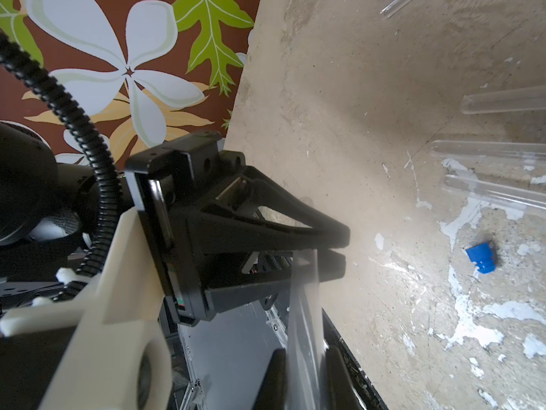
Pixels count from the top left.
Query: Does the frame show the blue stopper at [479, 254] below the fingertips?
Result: no
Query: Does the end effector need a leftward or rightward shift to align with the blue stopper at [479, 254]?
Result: right
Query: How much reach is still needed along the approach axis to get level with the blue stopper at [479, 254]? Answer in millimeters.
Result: 102 millimeters
